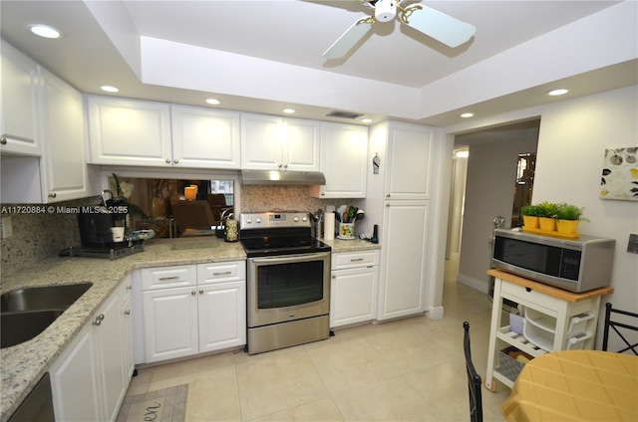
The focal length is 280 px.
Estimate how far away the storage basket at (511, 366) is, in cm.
195.8
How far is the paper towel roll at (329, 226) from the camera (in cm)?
301.4
